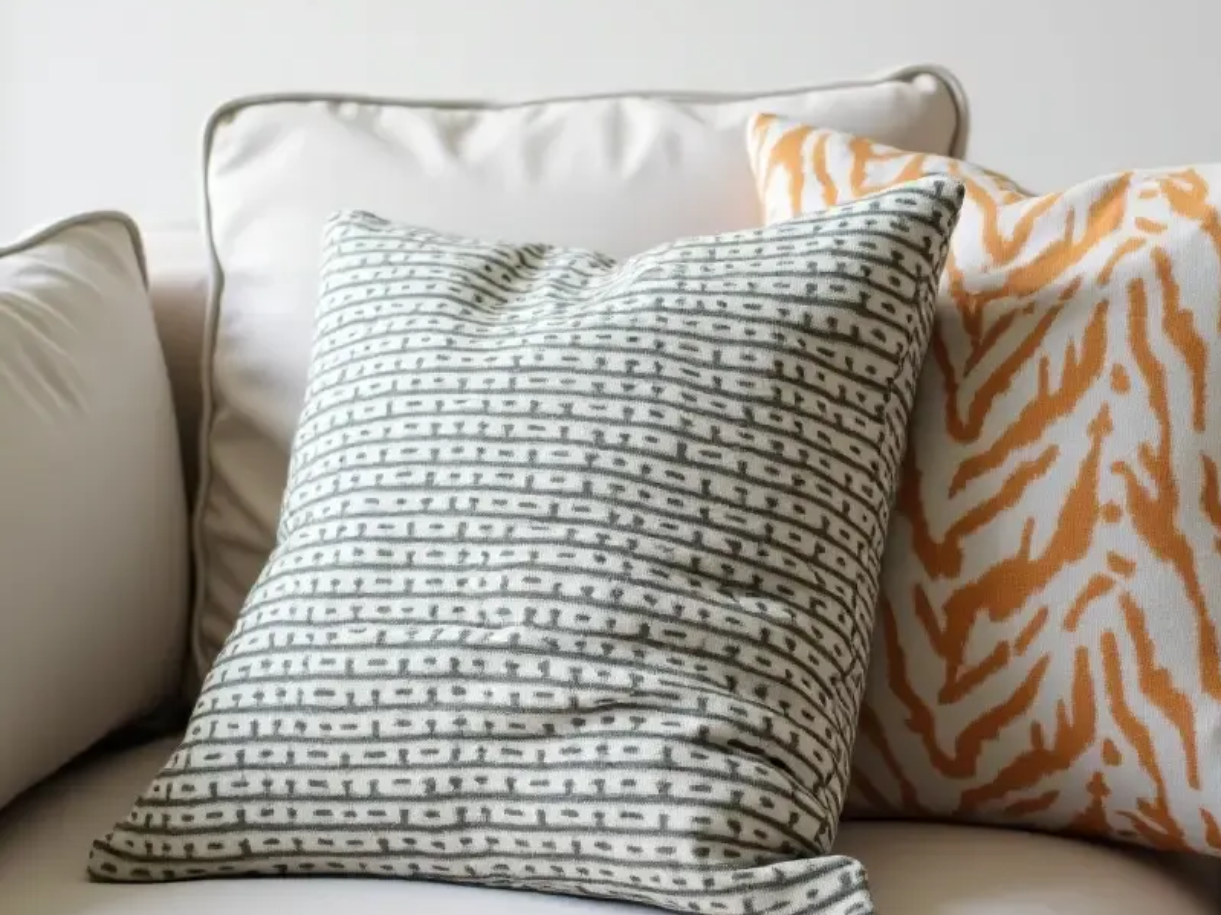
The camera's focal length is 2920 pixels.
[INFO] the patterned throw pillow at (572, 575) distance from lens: 1.70 m
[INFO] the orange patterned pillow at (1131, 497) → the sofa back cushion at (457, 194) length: 0.56 m
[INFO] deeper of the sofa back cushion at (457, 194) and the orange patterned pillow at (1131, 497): the sofa back cushion
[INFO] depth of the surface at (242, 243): 2.09 m
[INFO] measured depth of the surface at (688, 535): 1.71 m
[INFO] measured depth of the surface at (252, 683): 1.73 m
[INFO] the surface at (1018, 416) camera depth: 1.81 m
